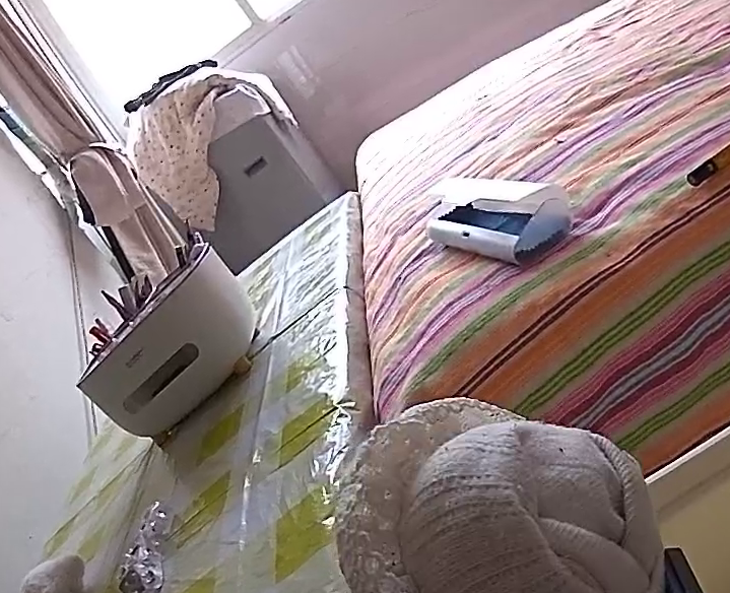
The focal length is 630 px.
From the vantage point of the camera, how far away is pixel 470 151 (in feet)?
2.526

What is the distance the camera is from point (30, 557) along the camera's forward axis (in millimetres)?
933

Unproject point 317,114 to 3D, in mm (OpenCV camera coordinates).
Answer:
(-241, -811, 2718)

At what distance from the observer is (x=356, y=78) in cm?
267.6

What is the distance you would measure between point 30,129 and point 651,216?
1.886 m

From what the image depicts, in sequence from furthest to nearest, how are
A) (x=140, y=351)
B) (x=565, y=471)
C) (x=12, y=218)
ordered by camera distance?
(x=12, y=218), (x=140, y=351), (x=565, y=471)

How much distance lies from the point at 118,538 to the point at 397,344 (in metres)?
0.342

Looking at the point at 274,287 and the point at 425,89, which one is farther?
the point at 425,89

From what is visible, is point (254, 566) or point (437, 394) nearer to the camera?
point (254, 566)

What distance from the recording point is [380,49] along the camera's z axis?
263.9 cm

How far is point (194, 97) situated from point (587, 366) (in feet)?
6.996

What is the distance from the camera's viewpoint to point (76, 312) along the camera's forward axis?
1.527 metres

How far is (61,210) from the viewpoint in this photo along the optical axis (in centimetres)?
173.0

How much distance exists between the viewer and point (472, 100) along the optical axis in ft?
3.665

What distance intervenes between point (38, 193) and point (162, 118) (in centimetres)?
63.4

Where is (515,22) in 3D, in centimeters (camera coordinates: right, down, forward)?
(59.9, -126.1, 259.3)

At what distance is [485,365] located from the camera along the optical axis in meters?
0.353

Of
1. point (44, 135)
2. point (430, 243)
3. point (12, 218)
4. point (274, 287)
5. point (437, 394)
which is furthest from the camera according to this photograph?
point (44, 135)

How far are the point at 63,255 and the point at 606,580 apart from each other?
178.8 centimetres

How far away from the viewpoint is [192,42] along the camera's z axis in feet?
8.579

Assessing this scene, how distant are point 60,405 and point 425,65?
6.814 feet

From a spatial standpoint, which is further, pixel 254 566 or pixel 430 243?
pixel 430 243

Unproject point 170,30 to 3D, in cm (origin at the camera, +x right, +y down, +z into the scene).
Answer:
(-94.4, -121.6, 259.1)
